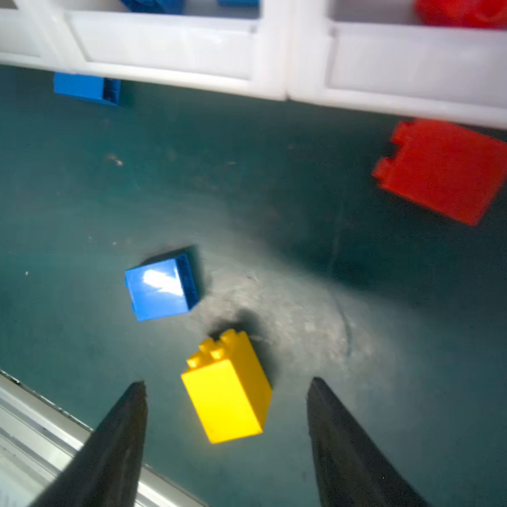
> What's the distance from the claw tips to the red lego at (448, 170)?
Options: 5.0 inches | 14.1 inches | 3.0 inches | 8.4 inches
5.0 inches
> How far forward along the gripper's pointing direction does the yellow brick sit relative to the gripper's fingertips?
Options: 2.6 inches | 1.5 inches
1.5 inches
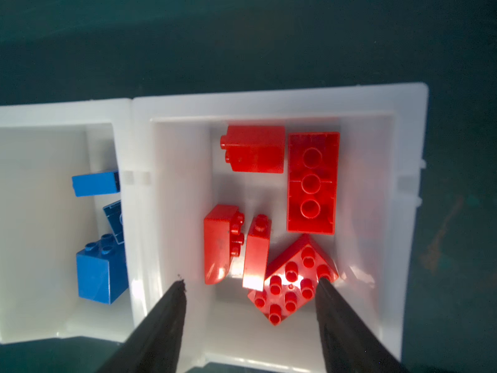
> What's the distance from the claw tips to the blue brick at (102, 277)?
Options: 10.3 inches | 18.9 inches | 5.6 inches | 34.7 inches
5.6 inches
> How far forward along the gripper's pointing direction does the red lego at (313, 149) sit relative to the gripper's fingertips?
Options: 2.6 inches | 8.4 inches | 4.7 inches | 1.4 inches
2.6 inches
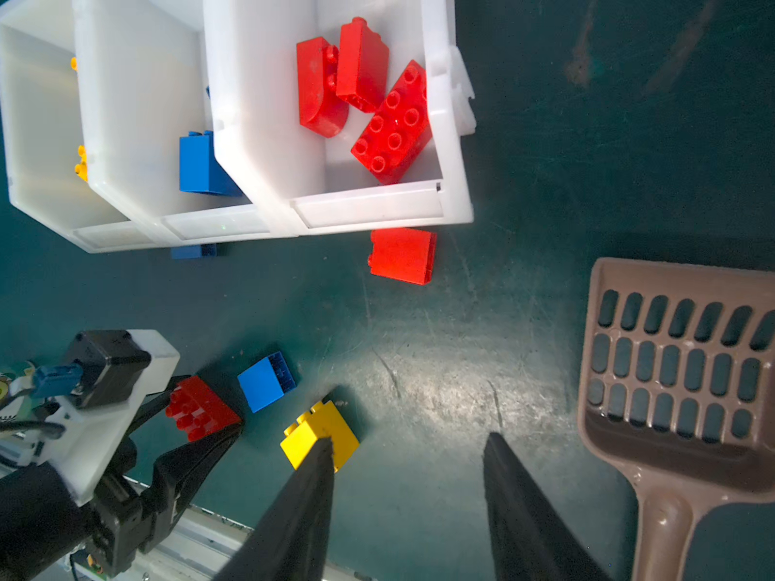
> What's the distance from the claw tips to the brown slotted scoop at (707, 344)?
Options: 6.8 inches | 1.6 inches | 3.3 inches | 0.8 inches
6.8 inches
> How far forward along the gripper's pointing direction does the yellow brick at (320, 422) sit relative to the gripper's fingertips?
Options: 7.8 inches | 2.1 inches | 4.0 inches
4.0 inches
